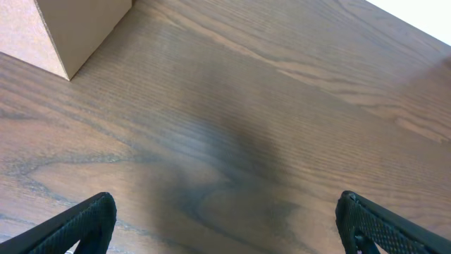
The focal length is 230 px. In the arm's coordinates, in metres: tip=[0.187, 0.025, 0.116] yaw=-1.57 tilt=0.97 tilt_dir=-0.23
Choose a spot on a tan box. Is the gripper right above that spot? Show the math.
Tan box: pixel (53, 30)
Spot straight below the gripper: (177, 231)
Gap right in the image ≈ -0.121 m
Gap up in the image ≈ 0.135 m
Image right, in the arm's axes = (cos(yaw), sin(yaw)) = (cos(-1.57), sin(-1.57)) = (0.001, -1.000)
Image up, in the arm's axes = (-sin(yaw), cos(yaw)) = (1.000, 0.001)
Move = gap right * image right + gap up * image up = -0.121 * (0.001, -1.000) + 0.135 * (1.000, 0.001) = (0.135, 0.121) m
Target = tip + move = (0.187, 0.025) + (0.135, 0.121) = (0.322, 0.146) m
Distance to move = sqrt(0.135^2 + 0.121^2) = 0.181 m
Lined up (within 0.02 m)? 0.181 >= 0.02, so no
